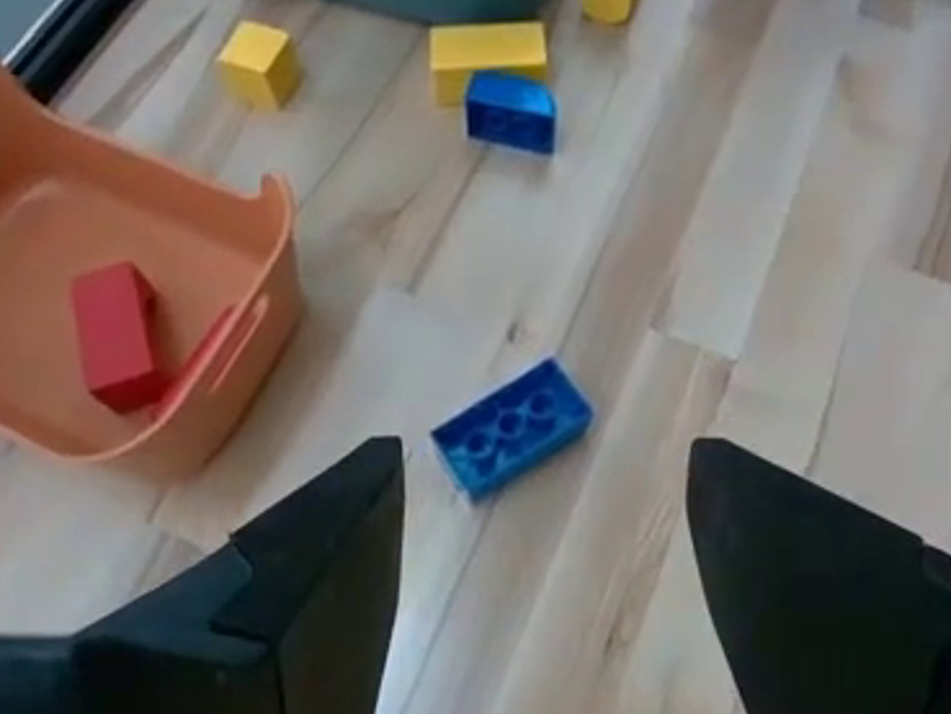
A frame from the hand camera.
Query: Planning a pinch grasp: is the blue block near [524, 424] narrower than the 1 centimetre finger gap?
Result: no
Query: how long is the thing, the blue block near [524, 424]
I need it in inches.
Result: 2.6 inches
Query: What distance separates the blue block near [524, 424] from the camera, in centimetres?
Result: 36.2 centimetres
